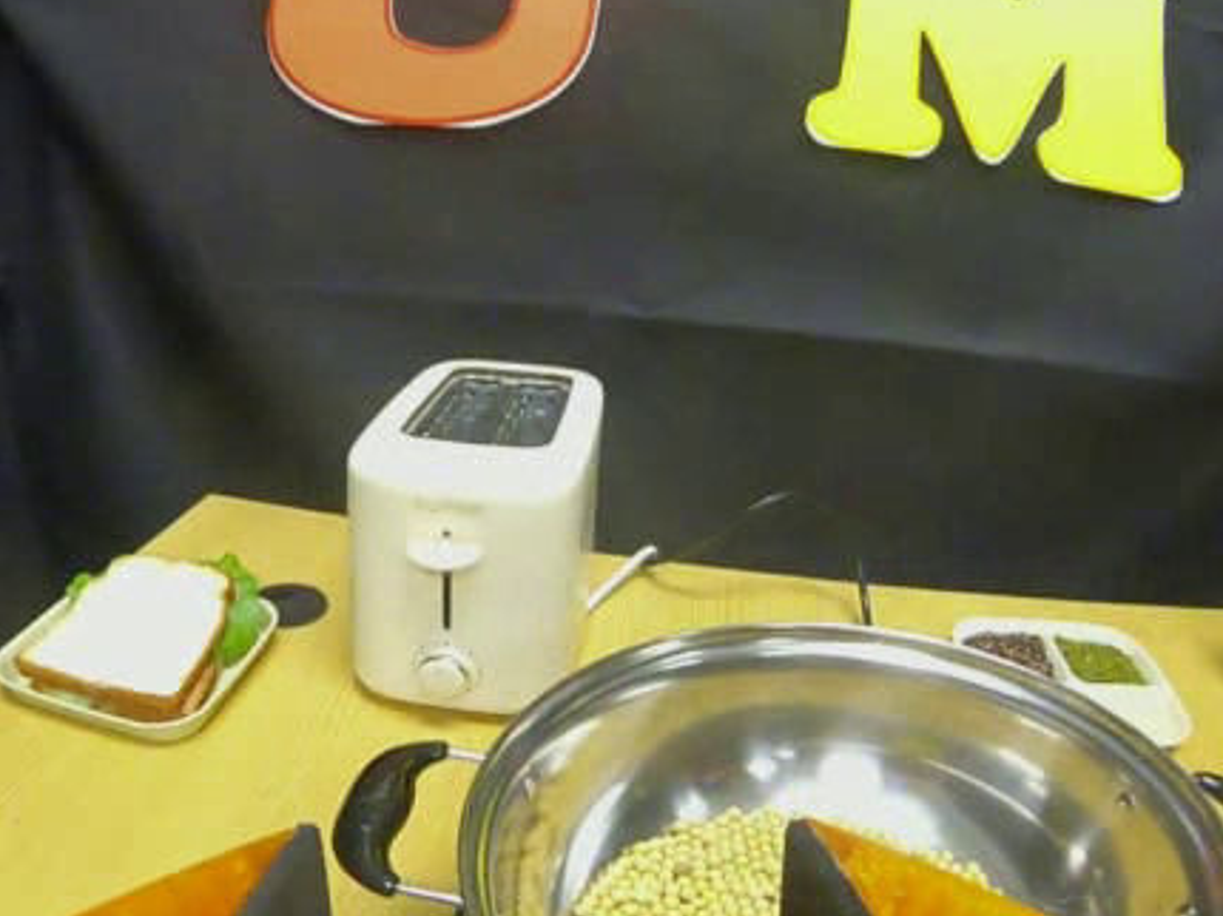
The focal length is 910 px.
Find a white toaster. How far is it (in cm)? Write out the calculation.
Location: (482, 445)
Edge pixels: (352, 527), (590, 544)
Span in pixels = sqrt((590 - 352)**2 + (544 - 527)**2) = 239 px
Actual span ~ 11.3 cm
Distance from the camera = focal length * actual span / span in pixels = 910 * 11.3 / 239 = 43.0 cm
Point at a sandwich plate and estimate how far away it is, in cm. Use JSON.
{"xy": [152, 729], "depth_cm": 38.9}
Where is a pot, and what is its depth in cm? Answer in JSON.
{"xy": [874, 729], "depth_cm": 35.7}
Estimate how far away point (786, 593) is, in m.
0.616
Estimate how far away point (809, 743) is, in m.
0.354
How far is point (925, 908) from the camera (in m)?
0.108
